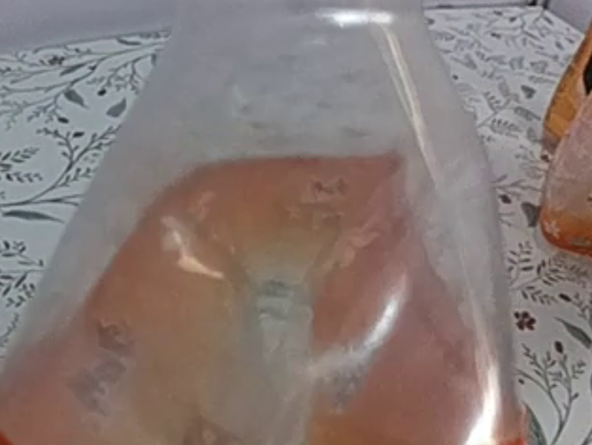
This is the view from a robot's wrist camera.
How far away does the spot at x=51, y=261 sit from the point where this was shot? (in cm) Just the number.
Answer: 36.1
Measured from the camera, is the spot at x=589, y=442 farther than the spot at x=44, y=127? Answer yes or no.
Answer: no
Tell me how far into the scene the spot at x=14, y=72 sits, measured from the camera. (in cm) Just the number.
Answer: 51.2
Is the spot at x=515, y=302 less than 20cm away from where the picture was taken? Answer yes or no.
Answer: no
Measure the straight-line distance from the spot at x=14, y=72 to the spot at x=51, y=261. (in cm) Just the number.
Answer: 23.9
